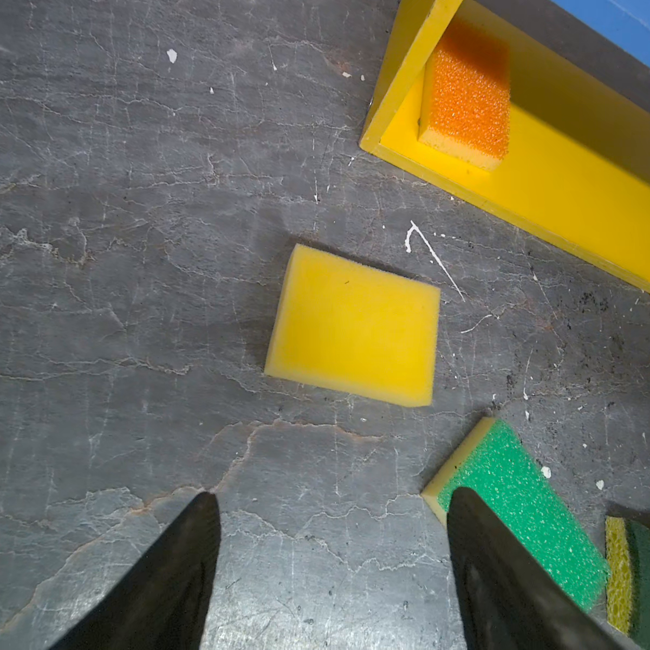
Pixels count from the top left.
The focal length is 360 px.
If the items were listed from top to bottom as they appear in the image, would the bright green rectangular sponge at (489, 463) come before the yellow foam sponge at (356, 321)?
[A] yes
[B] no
B
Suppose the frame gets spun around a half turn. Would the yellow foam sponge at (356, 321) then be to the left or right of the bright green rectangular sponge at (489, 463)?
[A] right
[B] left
A
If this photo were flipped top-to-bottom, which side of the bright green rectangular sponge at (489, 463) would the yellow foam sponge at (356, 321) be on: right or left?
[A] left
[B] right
A
